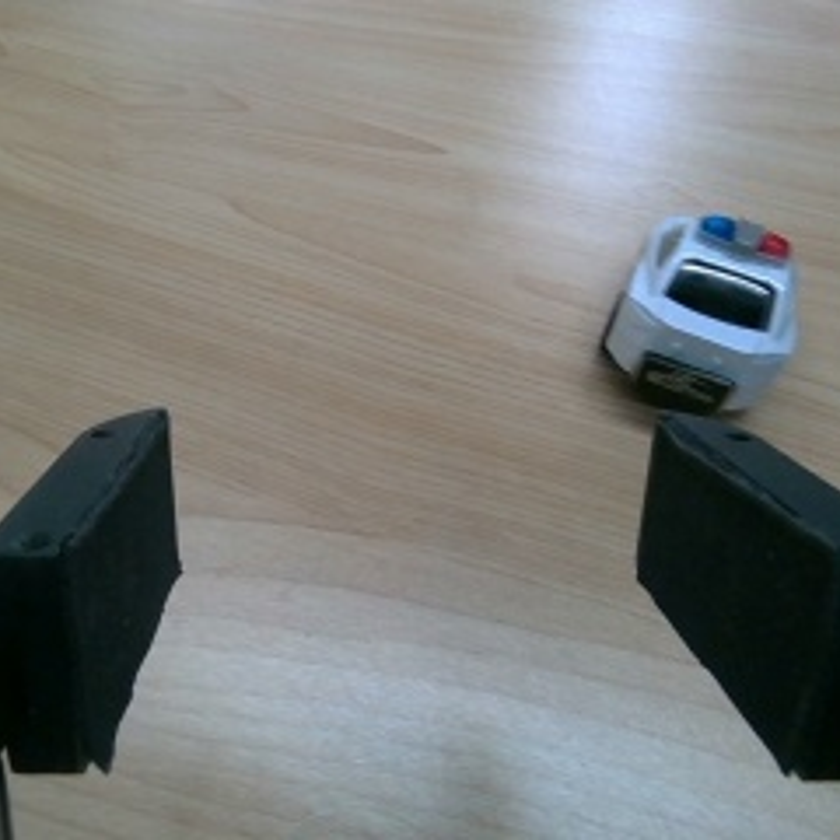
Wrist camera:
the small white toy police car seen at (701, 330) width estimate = 3.9 cm
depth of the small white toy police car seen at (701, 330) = 17.4 cm
